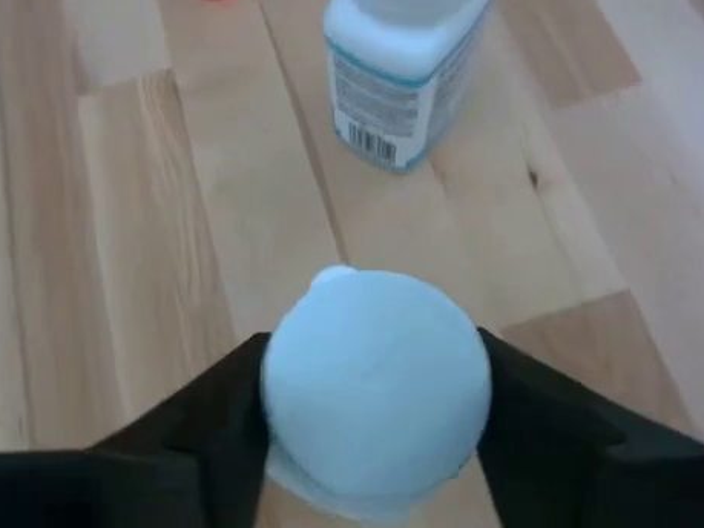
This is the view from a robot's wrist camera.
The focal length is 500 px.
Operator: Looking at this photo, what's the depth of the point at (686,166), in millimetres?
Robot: About 191mm.
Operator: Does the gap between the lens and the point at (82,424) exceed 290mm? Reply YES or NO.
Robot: NO.
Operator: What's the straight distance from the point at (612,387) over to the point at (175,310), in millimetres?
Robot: About 151mm.
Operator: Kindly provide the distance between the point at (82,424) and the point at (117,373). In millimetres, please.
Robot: About 20mm.
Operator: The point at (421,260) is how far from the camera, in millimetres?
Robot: About 181mm.
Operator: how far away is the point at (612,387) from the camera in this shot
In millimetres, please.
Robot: About 167mm.
